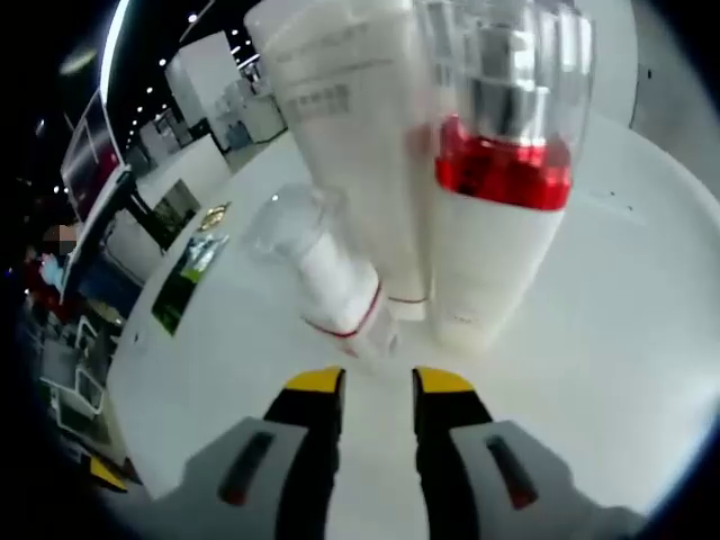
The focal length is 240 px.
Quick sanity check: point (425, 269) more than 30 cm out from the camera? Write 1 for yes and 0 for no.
0

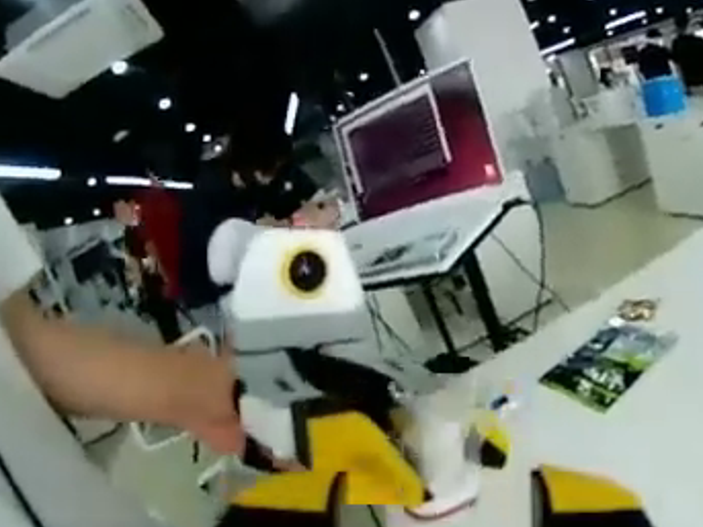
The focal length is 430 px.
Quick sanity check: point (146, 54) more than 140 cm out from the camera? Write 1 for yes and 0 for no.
1

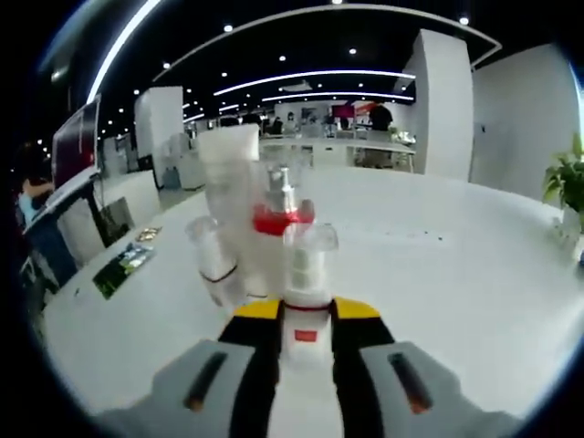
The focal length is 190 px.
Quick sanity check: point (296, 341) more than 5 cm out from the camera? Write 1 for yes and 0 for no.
1

